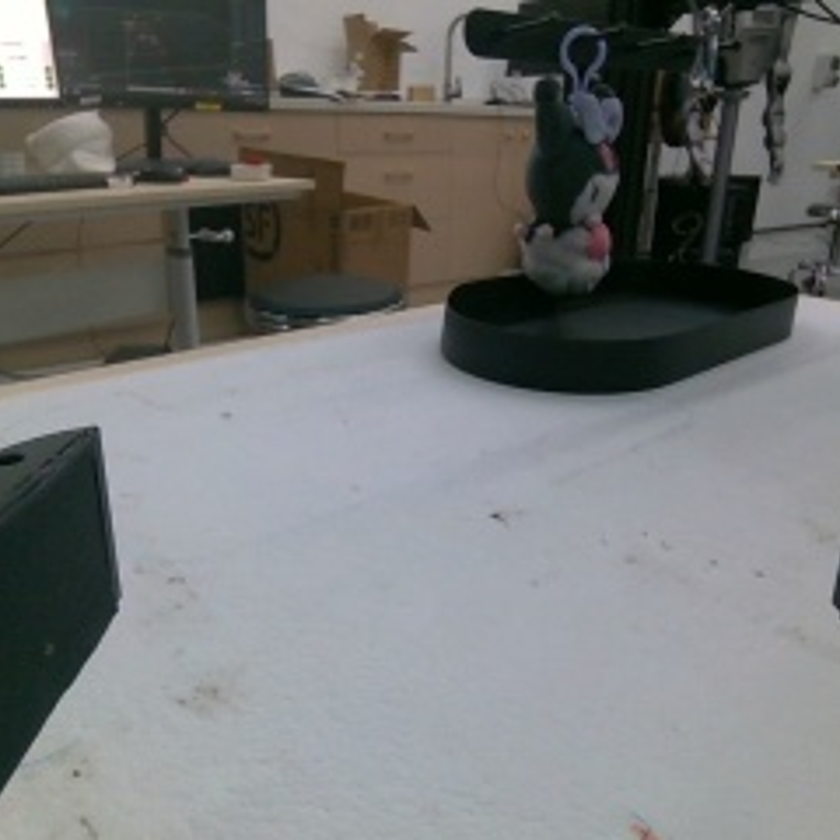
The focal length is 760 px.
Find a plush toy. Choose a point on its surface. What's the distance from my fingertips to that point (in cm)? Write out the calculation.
Where the fingertips would meet: pixel (464, 470), depth ≈ 11.4 cm
Plush toy: pixel (572, 166), depth ≈ 48.9 cm
Ahead = object depth - fingertip depth = 48.9 - 11.4 = 37.5 cm
Right of the fingertips ≈ 10.2 cm
Down from the fingertips ≈ -17.1 cm
Straight-line distance = √(ahead² + right² + down²) = √(37.5² + 10.2² + (-17.1)²) = 42.5 cm
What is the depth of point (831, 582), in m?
0.244
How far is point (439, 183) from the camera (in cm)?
297.0
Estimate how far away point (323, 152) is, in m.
2.609
